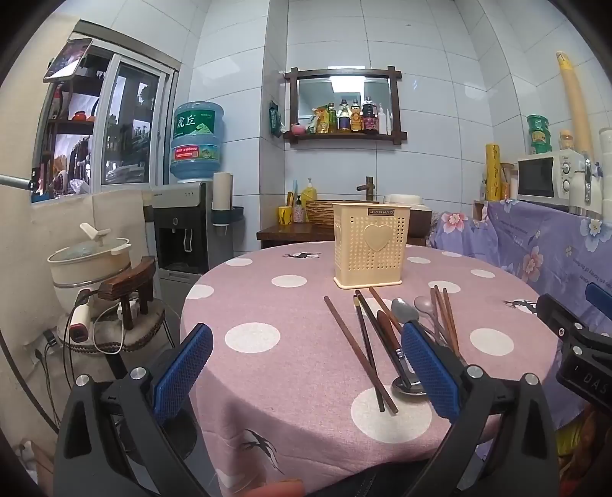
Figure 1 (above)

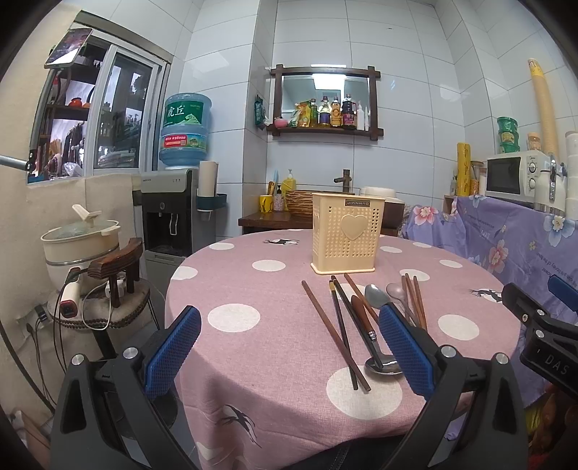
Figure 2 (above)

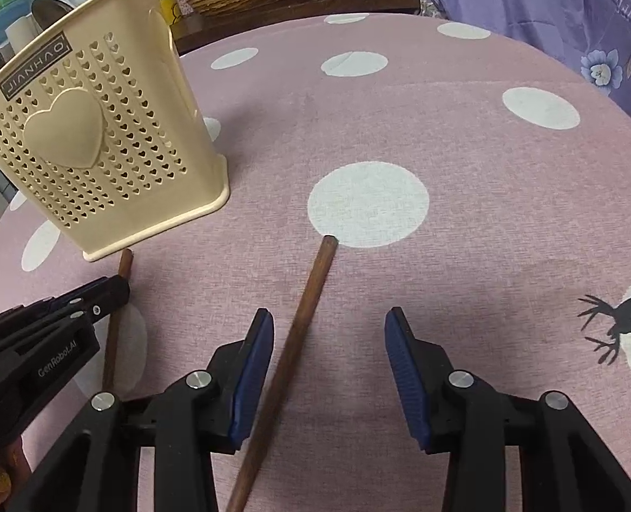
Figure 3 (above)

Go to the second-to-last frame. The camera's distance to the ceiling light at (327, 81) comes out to 49.1 inches.
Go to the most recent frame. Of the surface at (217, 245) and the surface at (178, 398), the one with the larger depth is the surface at (217, 245).
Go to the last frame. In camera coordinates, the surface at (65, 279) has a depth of 8.4 inches.
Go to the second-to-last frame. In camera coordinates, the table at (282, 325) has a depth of 10.4 inches.
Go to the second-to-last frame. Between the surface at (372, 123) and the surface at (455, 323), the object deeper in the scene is the surface at (372, 123).
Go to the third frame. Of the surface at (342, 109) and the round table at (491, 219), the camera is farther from the surface at (342, 109).
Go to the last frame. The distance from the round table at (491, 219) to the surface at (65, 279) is 12.0 inches.
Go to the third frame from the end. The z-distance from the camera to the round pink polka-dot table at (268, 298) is 15.2 inches.
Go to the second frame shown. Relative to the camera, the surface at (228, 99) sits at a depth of 40.1 inches.
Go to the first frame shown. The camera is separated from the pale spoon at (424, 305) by 12.5 inches.
